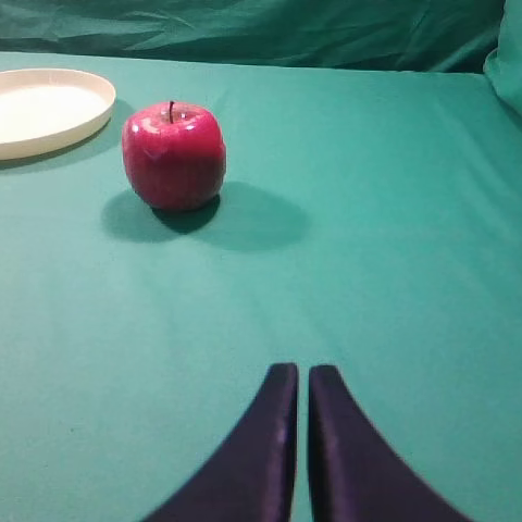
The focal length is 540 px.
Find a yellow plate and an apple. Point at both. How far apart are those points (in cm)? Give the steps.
Yellow plate: pixel (28, 108), depth ≈ 55.5 cm
Apple: pixel (173, 154), depth ≈ 37.0 cm
Offset in the image plane ≈ 20.7 cm
Depth offset = 55.5 − 37.0 = 18.5 cm
Distance = √(offset in the image plane² + depth offset²) = √(20.7² + 18.5²) = 27.8 cm
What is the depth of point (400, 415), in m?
0.273
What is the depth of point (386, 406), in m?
0.277
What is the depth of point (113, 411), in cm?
27.2
